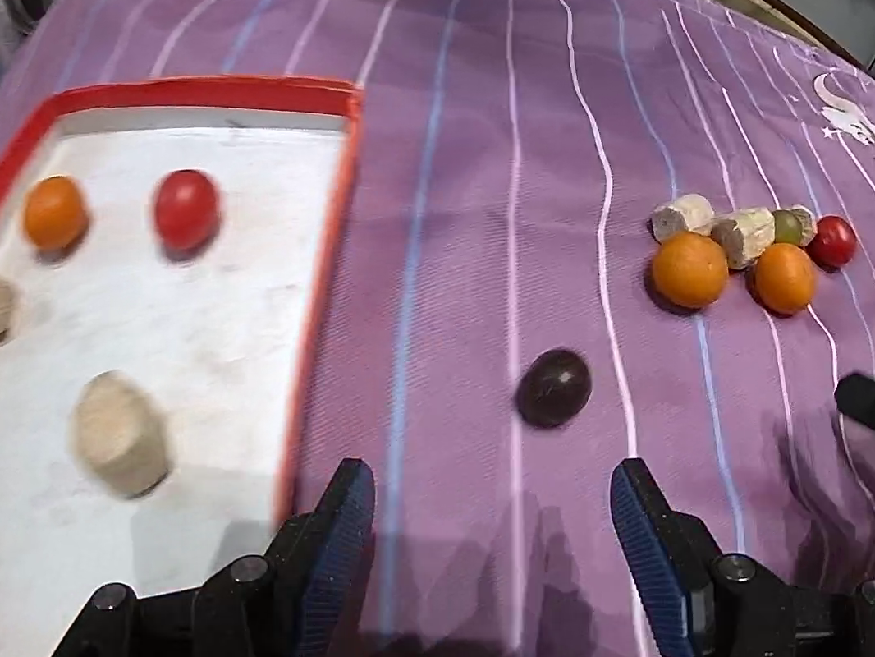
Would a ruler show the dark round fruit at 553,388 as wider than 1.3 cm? yes
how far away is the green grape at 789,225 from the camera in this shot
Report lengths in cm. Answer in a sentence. Measured from the camera, the green grape at 789,225 is 23.5 cm away.
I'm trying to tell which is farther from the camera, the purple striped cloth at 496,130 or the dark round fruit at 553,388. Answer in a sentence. Between the purple striped cloth at 496,130 and the dark round fruit at 553,388, the greater distance from the camera belongs to the purple striped cloth.
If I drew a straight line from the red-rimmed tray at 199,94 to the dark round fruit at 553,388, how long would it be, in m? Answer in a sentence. distance from the red-rimmed tray at 199,94 to the dark round fruit at 553,388 is roughly 0.223 m
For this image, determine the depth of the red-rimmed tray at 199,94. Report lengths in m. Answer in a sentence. The red-rimmed tray at 199,94 lies at roughly 0.203 m from the camera.
